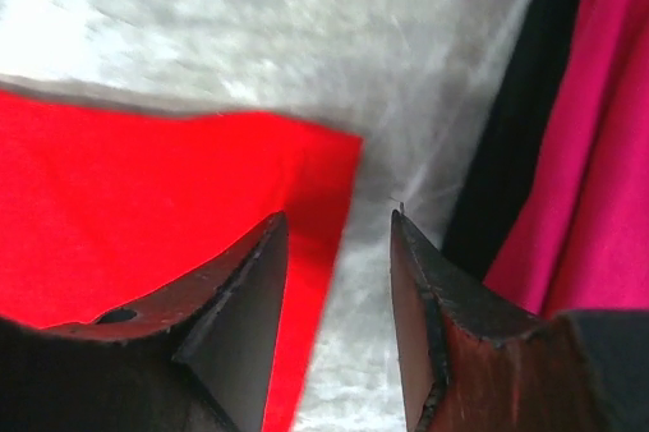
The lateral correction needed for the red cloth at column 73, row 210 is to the left.
